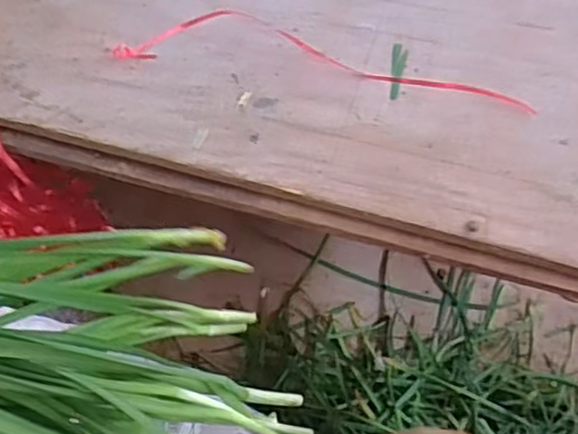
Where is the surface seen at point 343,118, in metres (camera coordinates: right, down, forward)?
(0.040, -0.072, 0.473)

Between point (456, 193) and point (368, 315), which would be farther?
point (368, 315)

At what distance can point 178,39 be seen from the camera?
51.4 centimetres

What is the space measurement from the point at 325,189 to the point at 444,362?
400mm

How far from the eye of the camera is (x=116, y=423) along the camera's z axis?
24.6 centimetres

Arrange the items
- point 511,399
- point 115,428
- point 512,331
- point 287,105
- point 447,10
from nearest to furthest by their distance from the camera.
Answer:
point 115,428
point 287,105
point 447,10
point 511,399
point 512,331

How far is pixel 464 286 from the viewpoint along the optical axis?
82.0 cm

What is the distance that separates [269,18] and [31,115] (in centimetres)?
20.2

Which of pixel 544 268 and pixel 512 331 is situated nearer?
pixel 544 268

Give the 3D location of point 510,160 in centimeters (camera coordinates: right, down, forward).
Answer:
(15.1, -3.9, 45.1)

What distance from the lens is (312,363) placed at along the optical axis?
760 mm

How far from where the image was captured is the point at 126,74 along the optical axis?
49.8cm

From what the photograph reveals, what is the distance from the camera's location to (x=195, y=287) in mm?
844

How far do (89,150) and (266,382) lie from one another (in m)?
0.382

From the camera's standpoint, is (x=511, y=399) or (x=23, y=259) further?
(x=511, y=399)

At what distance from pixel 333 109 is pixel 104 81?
179mm

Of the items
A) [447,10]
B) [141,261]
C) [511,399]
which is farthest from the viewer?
[511,399]

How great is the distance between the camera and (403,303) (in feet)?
2.647

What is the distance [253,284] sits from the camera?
827 mm

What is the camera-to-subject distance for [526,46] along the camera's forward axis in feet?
1.659

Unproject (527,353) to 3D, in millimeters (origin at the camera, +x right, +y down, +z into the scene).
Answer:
(281, 160, 775)

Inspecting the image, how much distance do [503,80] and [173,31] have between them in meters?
0.259
